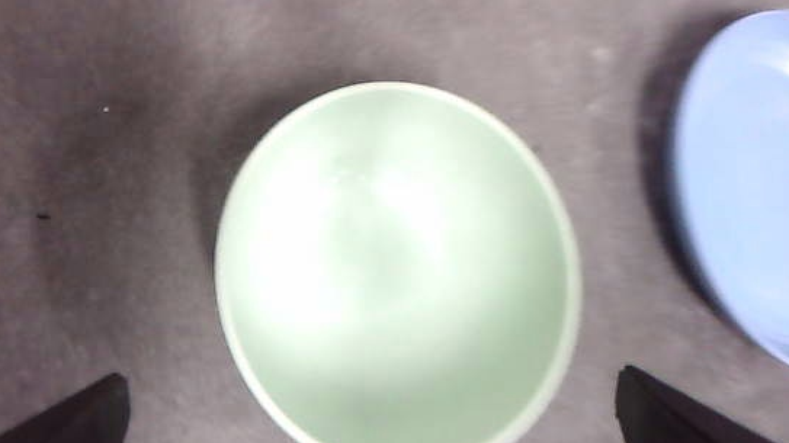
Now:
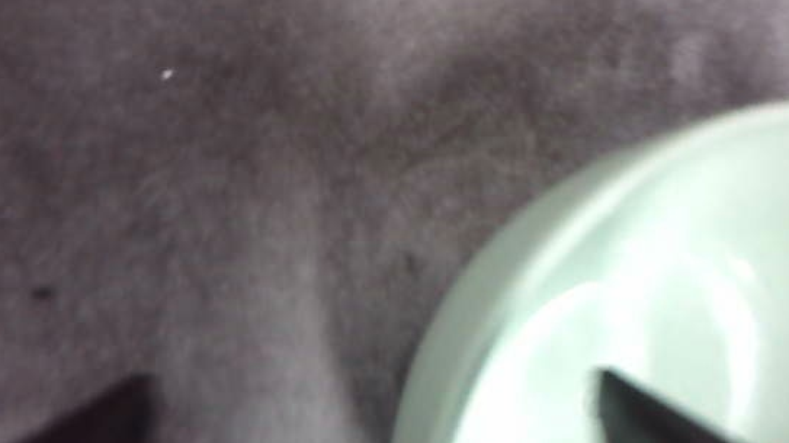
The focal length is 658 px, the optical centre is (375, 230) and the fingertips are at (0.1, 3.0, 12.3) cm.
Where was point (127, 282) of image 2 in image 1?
[88, 210]
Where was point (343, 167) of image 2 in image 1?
[202, 152]
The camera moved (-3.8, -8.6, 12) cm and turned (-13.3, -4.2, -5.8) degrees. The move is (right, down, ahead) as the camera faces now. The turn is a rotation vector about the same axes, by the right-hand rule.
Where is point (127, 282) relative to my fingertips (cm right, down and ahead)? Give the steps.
Match in image 1: (88, 210)
Lens distortion: small
Without the rotation = (88, 210) rotated by (13.3, 4.2, 5.8) degrees = (145, 29)
Parallax in y = 29 − 282 = -253 px
Pixels from centre = 29 − 230 = -201 px
Depth = (focal length × move down − pixels from centre × move ahead) / parallax = (658 × (-8.6) − (-201) × 12) / (-253) = (-5658.8 − (-2412)) / (-253) = -3246.8 / (-253) = 12.8 cm
Right of the camera = (x − centre x) × depth / focal length = (127 − 375) × 12.8 / 658 = -4.8 cm
Down from the camera = (y − centre y) × depth / focal length = (282 − 230) × 12.8 / 658 = 1.0 cm
From the fingertips = (right, down, depth) − fingertips = (-4.8, 1.0, 12.8) − (0.1, 3.0, 12.3) = (-4.9, -2.0, 0.5) cm
Between the fingers? maybe
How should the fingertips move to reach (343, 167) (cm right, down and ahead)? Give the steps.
Match in image 1: (202, 152)
Lens distortion: small
Without the rotation = (202, 152) rotated by (13.3, 4.2, 5.8) degrees = (261, -23)
Parallax in y = -23 − 167 = -190 px
Pixels from centre = -23 − 230 = -253 px
Depth = (focal length × move down − pixels from centre × move ahead) / parallax = (658 × (-8.6) − (-253) × 12) / (-190) = (-5658.8 − (-3036)) / (-190) = -2622.8 / (-190) = 13.8 cm
Right of the camera = (x − centre x) × depth / focal length = (343 − 375) × 13.8 / 658 = -0.7 cm
Down from the camera = (y − centre y) × depth / focal length = (167 − 230) × 13.8 / 658 = -1.3 cm
From the fingertips = (right, down, depth) − fingertips = (-0.7, -1.3, 13.8) − (0.1, 3.0, 12.3) = (-0.8, -4.3, 1.5) cm
Between the fingers? no
